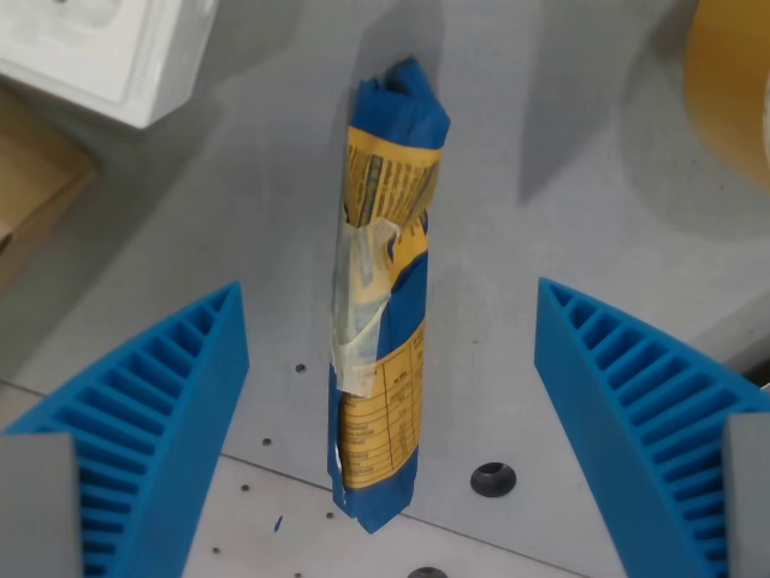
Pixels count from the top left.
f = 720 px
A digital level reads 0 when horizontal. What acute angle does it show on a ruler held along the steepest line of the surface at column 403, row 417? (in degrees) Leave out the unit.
53

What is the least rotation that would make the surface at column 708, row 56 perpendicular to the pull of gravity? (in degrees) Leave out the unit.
89

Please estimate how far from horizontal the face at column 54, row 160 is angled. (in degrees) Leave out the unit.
89

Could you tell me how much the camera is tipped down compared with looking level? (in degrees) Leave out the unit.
64

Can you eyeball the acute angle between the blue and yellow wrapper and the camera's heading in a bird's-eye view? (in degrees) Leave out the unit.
3

